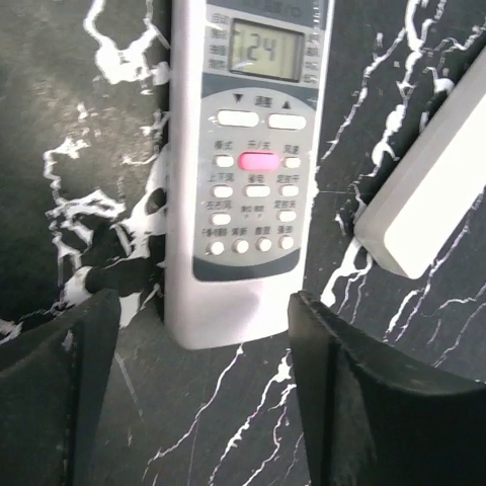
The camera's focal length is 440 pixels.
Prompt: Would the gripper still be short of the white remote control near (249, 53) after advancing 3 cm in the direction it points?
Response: yes

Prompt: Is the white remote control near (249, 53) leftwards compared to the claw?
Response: no

